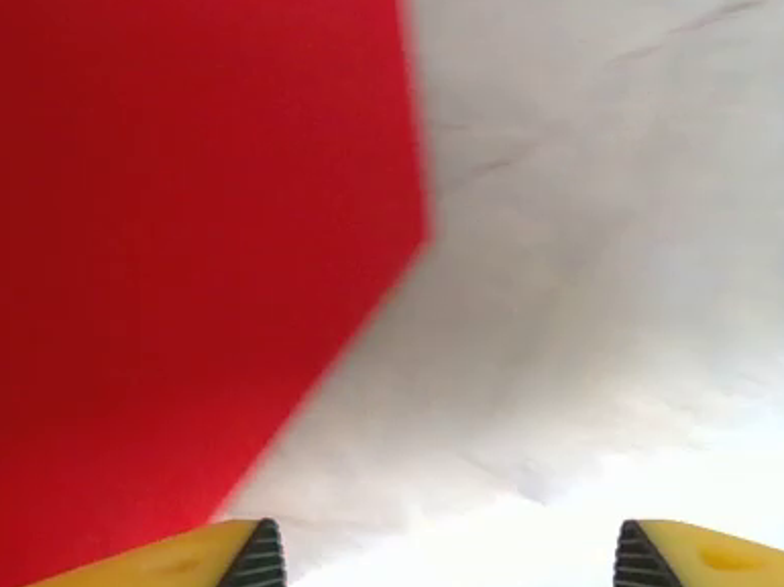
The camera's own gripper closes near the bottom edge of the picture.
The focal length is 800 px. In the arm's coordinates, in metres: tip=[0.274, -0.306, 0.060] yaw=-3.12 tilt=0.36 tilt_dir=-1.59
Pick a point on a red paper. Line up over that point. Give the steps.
Red paper: pixel (106, 133)
Going straight down, the gripper lands at: (441, 432)
Gap right in the image ≈ -0.053 m
Gap up in the image ≈ 0.051 m
Image right, in the arm's axes = (cos(yaw), sin(yaw)) = (cos(-3.12), sin(-3.12)) = (-1.000, -0.022)
Image up, in the arm's axes = (-sin(yaw), cos(yaw)) = (0.022, -1.000)
Move = gap right × image right + gap up × image up = -0.053 × (-1.000, -0.022) + 0.051 × (0.022, -1.000) = (0.054, -0.050) m
Target = tip + move = (0.274, -0.306) + (0.054, -0.050) = (0.328, -0.356) m
Length of the move = √(0.054² + (-0.050)²) = 0.074 m
Lined up before the move (within 0.02 m)? 0.074 ≥ 0.02, so no
